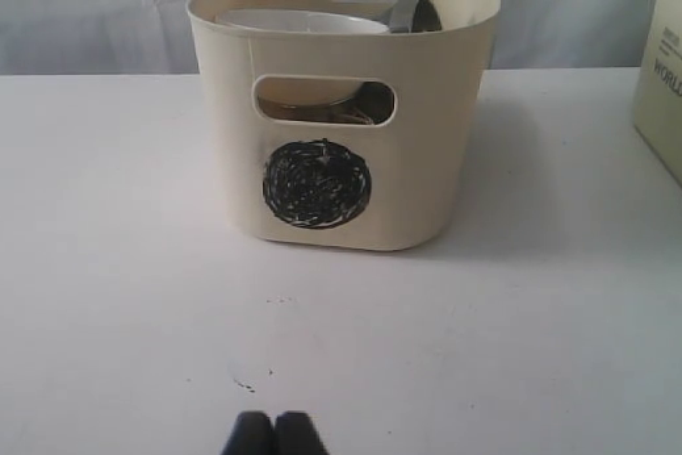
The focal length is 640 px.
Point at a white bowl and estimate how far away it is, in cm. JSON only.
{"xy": [302, 92], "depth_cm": 37.9}
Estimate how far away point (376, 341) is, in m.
0.357
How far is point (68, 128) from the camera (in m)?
0.597
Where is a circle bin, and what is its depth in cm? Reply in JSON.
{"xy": [367, 187], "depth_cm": 38.5}
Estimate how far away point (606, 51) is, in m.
0.676
